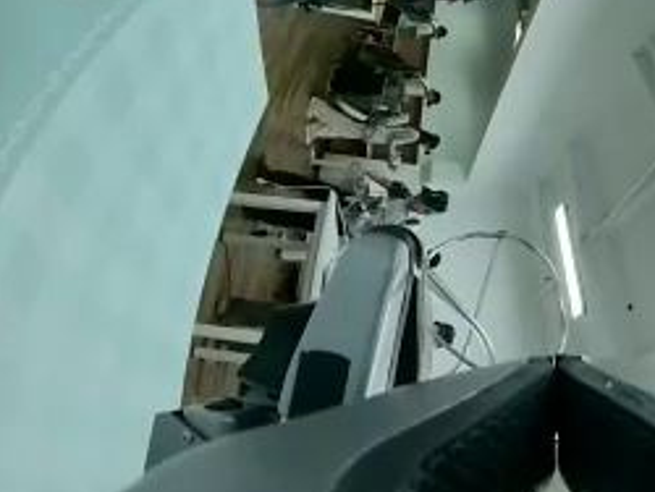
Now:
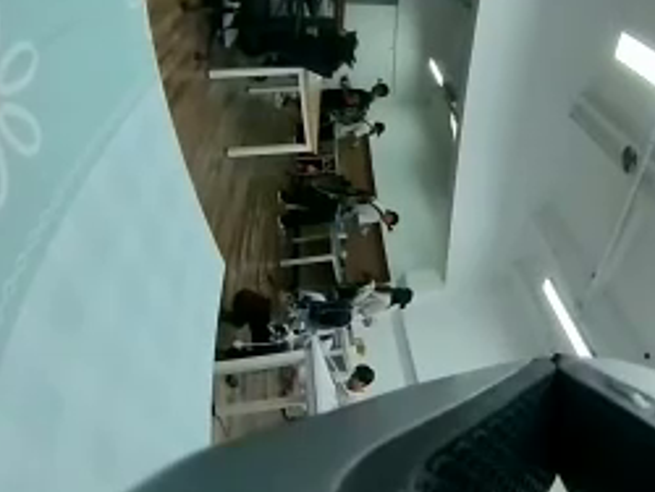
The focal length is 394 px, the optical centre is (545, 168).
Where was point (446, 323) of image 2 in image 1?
[457, 217]
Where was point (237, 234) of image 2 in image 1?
[285, 79]
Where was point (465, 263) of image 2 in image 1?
[490, 166]
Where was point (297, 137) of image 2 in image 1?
[364, 5]
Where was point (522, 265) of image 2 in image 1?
[543, 185]
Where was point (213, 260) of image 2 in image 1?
[258, 92]
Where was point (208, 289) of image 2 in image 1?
[245, 118]
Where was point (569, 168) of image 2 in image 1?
[617, 108]
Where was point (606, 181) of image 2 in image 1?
[647, 131]
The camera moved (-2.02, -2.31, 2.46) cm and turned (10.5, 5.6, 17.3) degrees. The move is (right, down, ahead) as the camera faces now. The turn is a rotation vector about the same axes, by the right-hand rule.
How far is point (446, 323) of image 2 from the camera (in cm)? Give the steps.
Same point in image 1: (457, 217)
Lens distortion: too large to triangulate
Depth ≈ 468.9 cm
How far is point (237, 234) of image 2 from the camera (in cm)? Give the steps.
Same point in image 1: (285, 79)
Lens distortion: too large to triangulate
Depth ≈ 267.1 cm
